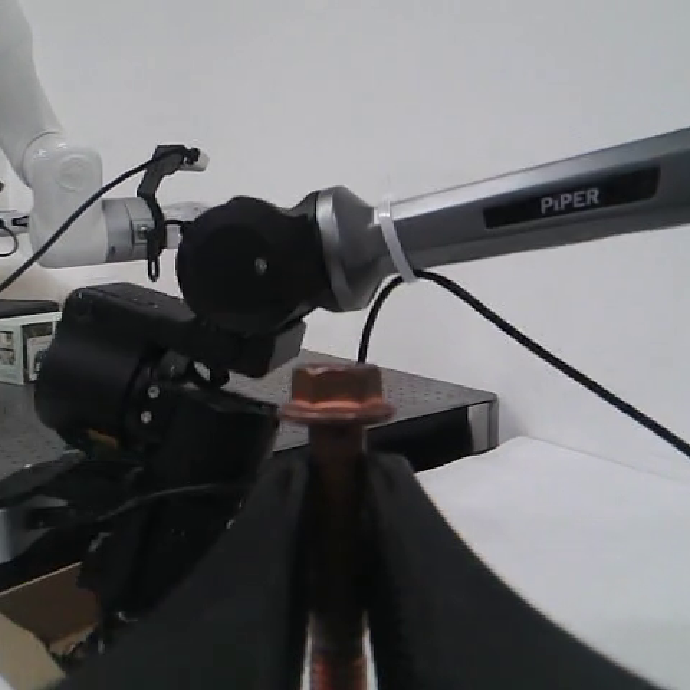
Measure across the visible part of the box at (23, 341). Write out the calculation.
Physical span ≈ 10.4 cm
Edges: (23, 316), (23, 384)
Apparent span = 384 - 316 = 68 px
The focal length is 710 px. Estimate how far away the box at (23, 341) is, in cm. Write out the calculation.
Distance = focal length × physical span / apparent span = 710 × 10.4 / 68 = 108.6 cm
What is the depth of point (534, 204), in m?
0.329
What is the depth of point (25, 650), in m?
0.451
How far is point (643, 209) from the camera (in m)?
0.313
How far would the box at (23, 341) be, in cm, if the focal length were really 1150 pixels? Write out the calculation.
Distance = focal length × physical span / apparent span = 1150 × 10.4 / 68 = 175.9 cm
